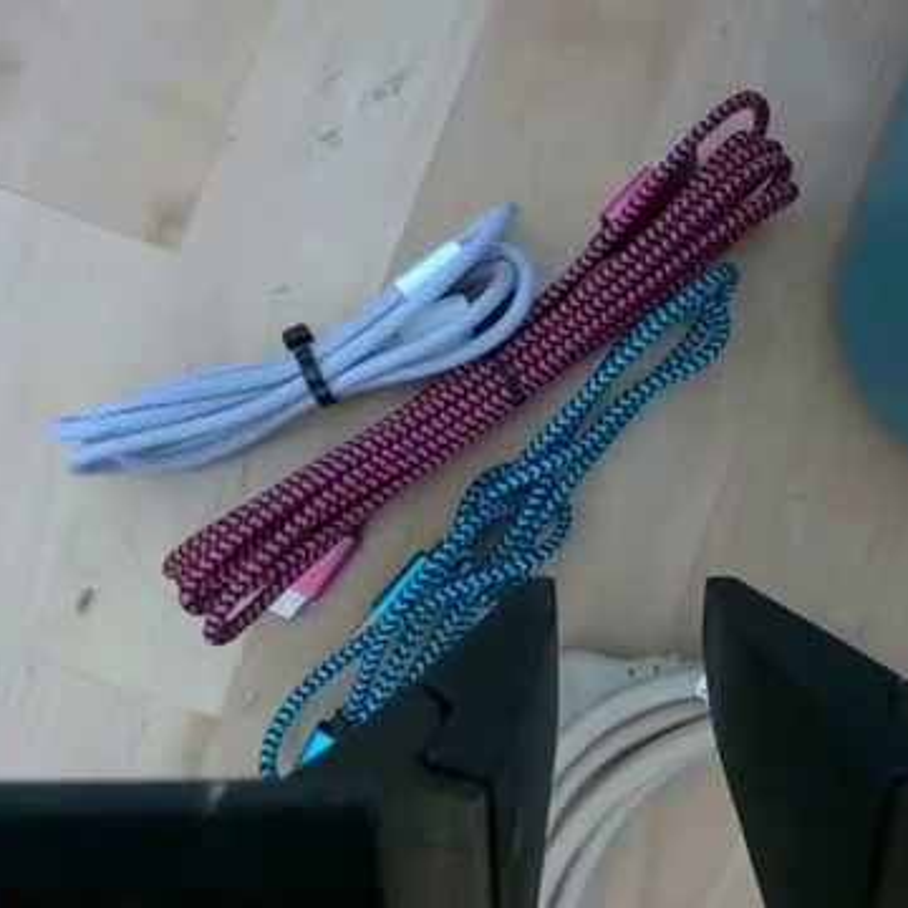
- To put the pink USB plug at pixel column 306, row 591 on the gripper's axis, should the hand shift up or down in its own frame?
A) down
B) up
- A
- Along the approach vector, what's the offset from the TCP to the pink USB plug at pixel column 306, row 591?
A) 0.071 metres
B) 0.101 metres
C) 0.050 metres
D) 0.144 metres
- A
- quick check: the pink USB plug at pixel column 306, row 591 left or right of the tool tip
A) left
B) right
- A
